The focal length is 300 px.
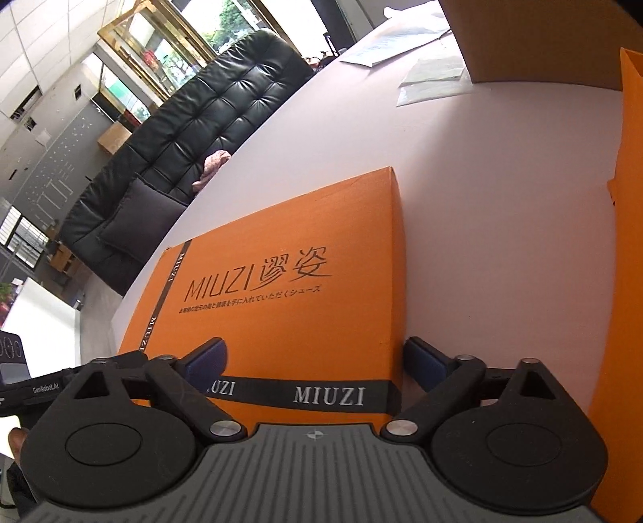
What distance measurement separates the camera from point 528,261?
0.531ft

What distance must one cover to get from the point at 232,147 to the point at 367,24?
3.883ft

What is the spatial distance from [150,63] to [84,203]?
10.070 feet

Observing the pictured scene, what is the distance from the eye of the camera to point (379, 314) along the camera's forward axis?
0.442ft

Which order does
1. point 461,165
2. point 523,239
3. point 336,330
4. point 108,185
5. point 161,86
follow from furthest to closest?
1. point 161,86
2. point 108,185
3. point 461,165
4. point 523,239
5. point 336,330

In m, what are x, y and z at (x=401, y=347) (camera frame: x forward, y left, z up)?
(0.139, -0.042, -0.037)

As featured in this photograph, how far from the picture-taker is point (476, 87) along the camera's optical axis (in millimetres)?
288

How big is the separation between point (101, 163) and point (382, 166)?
6.040m

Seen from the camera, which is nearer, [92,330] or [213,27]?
[213,27]

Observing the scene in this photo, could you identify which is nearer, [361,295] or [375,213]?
[361,295]

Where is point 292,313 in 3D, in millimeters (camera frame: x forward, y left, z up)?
(161, 12, -23)

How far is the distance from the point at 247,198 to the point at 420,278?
0.292 metres

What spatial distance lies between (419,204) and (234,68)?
1.912m

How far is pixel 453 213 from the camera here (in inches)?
8.56

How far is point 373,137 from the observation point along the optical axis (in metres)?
0.334

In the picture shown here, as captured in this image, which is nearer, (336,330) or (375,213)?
(336,330)

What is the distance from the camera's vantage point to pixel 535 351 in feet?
0.426

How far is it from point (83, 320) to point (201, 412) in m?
5.024

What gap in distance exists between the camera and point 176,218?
4.786 feet

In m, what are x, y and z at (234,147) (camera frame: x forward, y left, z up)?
(1.660, 0.476, 0.737)

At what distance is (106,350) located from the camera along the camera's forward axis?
2.499 m

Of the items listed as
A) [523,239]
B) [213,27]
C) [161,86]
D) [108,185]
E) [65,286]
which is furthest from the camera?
[65,286]

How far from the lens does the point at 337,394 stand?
4.75 inches
